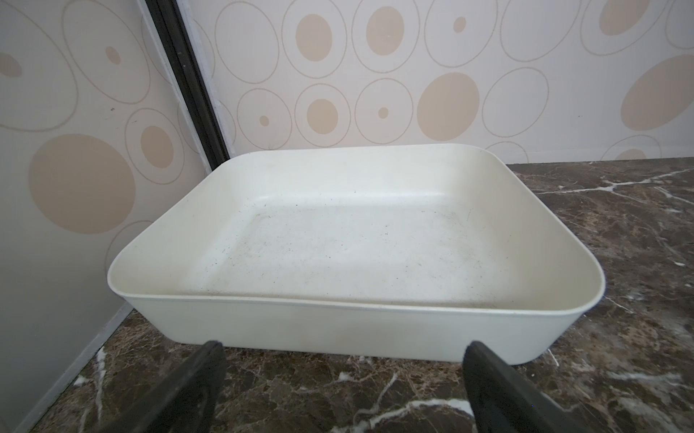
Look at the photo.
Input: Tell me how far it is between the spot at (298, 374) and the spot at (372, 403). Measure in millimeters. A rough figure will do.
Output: 61 millimetres
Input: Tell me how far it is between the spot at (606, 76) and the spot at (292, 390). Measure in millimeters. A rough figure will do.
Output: 602 millimetres
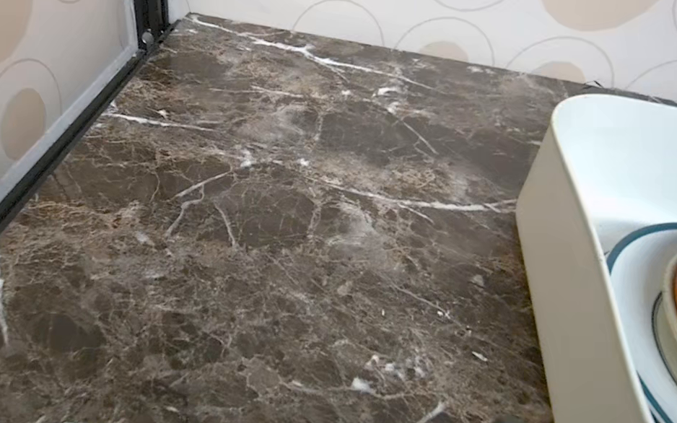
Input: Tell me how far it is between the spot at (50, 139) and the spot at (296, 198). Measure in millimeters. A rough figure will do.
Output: 244 millimetres
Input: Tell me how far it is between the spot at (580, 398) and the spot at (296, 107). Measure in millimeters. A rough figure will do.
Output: 274 millimetres
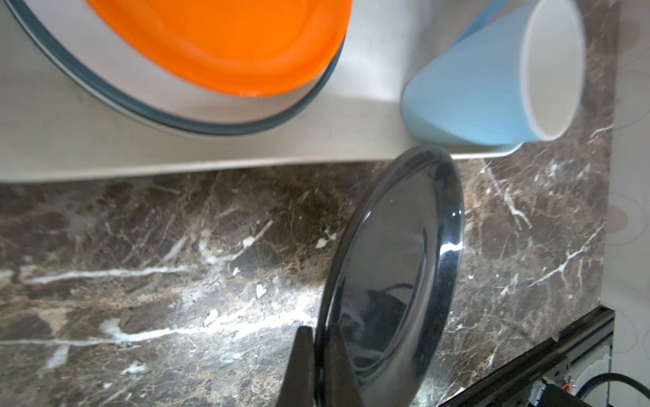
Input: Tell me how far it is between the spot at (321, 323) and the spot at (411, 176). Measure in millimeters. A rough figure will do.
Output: 81 millimetres
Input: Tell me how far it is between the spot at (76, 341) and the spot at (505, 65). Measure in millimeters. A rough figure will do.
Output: 308 millimetres
